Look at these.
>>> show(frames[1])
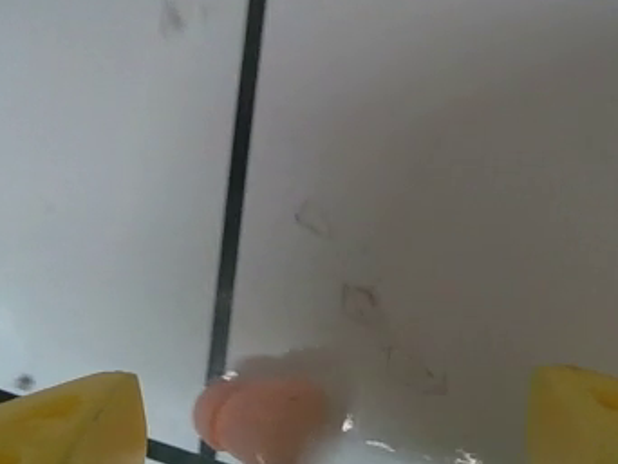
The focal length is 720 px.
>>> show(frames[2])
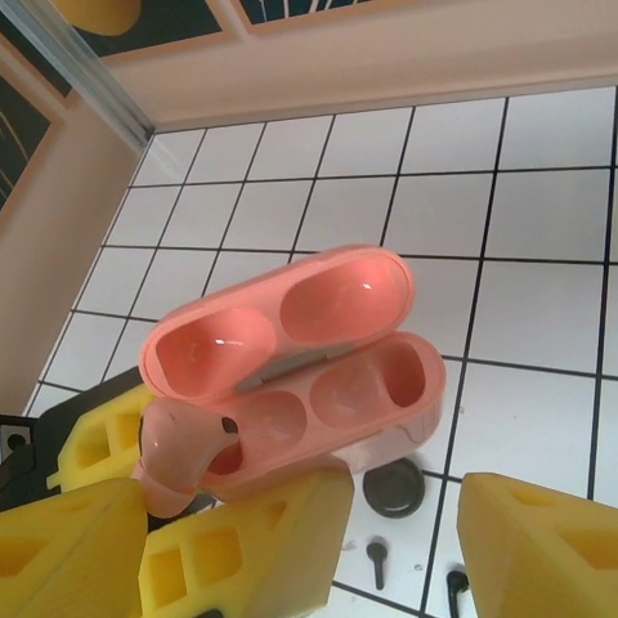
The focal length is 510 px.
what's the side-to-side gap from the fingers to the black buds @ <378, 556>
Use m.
About 0.066m to the right, I think.
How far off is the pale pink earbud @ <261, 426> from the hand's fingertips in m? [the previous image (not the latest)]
About 0.038m straight-line.
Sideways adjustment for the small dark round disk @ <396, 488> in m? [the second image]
Around 0.080m to the right.
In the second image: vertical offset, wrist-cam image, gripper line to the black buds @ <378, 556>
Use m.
Target offset 0.271m down.
